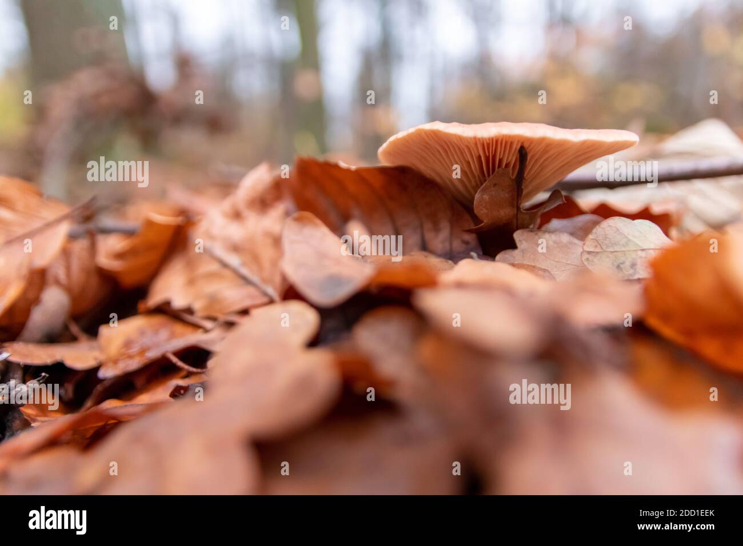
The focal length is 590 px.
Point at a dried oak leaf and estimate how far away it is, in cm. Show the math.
Location: (168, 457)
Endpoints: (71, 464), (252, 449)
Size in pixels = sqrt((252 - 71)**2 + (464 - 449)**2) = 182 px
Real size ~ 2.4 cm
Depth = focal length * real size / size in pixels = 590 * 2.4 / 182 = 7.8 cm
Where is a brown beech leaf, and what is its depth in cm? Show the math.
Location: (383, 205)
Endpoints: (291, 175), (475, 237)
Size in pixels = sqrt((475 - 291)**2 + (237 - 175)**2) = 194 px
Real size ~ 4.8 cm
Depth = focal length * real size / size in pixels = 590 * 4.8 / 194 = 14.6 cm
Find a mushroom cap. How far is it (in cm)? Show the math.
Location: (498, 152)
Endpoints: (378, 155), (636, 143)
Size in pixels = sqrt((636 - 378)**2 + (155 - 143)**2) = 258 px
Real size ~ 5.7 cm
Depth = focal length * real size / size in pixels = 590 * 5.7 / 258 = 13.0 cm
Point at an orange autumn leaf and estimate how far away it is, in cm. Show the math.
Location: (139, 247)
Endpoints: (108, 273), (179, 214)
Size in pixels = sqrt((179 - 108)**2 + (273 - 214)**2) = 92 px
Real size ~ 2.6 cm
Depth = focal length * real size / size in pixels = 590 * 2.6 / 92 = 16.7 cm
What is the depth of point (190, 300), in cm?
14.7
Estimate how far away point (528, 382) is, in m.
0.075
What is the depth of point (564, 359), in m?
0.076
